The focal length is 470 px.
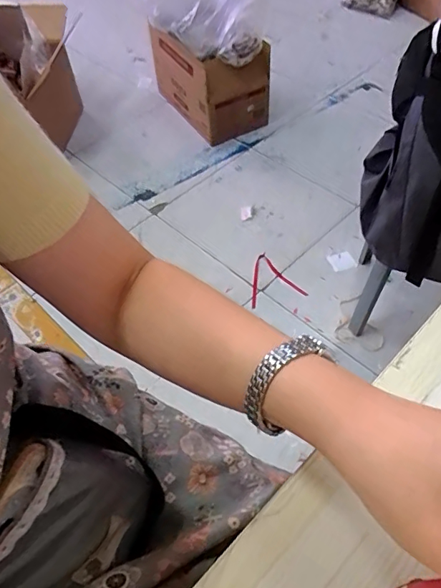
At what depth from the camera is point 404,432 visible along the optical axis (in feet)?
0.621

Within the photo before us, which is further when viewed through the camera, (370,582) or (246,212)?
(246,212)

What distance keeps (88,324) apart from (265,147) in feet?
4.675

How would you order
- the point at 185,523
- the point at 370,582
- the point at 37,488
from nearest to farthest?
1. the point at 370,582
2. the point at 37,488
3. the point at 185,523

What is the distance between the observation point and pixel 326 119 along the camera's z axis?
5.663ft

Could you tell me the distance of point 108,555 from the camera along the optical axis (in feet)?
1.232

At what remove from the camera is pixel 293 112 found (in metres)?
1.775

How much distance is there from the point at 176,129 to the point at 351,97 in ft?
2.200

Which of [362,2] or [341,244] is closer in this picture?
[341,244]

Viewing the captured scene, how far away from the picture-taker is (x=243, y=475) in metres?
0.465

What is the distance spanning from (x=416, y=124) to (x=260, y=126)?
1080 mm

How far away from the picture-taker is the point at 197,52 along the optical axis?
1.531 meters

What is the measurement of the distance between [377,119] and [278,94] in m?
0.404

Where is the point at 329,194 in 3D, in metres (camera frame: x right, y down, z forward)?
(0.349, -0.319, 1.489)

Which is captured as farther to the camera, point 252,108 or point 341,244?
point 252,108

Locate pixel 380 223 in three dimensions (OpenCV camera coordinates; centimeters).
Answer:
(30.5, -13.4, 88.7)

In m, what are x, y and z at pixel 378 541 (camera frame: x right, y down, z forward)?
(0.089, 0.139, 0.262)

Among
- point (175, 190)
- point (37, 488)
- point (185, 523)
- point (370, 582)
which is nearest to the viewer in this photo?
point (370, 582)

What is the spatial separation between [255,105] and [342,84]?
446 millimetres

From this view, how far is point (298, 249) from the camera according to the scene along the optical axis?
136.9cm

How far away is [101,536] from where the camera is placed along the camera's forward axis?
36.3 centimetres

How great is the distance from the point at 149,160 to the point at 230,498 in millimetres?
1395

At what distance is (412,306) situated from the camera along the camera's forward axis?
125.0 cm
